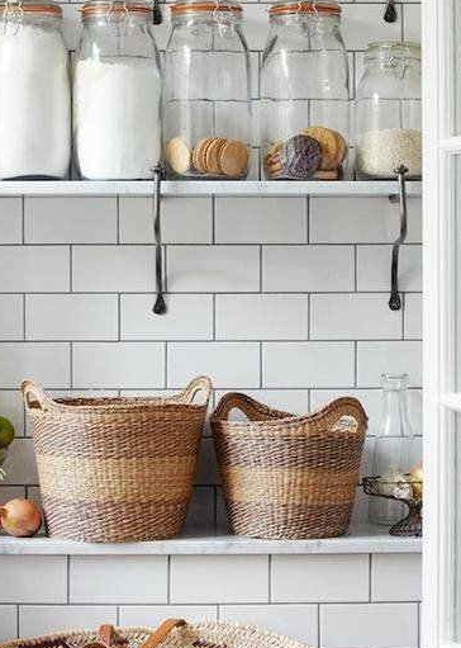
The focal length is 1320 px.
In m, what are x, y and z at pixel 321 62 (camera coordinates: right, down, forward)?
(0.16, -0.46, 2.33)

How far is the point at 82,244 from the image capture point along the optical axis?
8.21 ft

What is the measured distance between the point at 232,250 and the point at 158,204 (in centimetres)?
27

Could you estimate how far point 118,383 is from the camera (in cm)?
251

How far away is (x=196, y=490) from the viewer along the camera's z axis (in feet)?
8.22

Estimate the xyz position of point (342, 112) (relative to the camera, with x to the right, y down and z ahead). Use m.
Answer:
(0.20, -0.38, 2.34)

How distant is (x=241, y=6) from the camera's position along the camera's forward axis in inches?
94.0

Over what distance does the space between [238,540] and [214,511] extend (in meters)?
0.18

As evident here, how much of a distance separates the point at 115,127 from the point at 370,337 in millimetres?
643

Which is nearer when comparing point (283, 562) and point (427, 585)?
point (427, 585)

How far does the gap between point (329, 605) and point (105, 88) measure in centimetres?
100

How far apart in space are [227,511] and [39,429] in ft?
1.25

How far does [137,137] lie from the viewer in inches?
89.7

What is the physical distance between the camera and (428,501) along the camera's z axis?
6.53 feet

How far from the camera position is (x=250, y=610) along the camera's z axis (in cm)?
237

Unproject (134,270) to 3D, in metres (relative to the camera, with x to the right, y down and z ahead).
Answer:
(-0.18, -0.10, 2.50)

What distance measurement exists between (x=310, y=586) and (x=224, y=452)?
290mm

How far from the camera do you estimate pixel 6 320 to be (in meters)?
2.51

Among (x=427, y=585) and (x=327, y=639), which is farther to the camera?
(x=327, y=639)

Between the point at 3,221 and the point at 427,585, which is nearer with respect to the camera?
the point at 427,585

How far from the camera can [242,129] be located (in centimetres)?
232
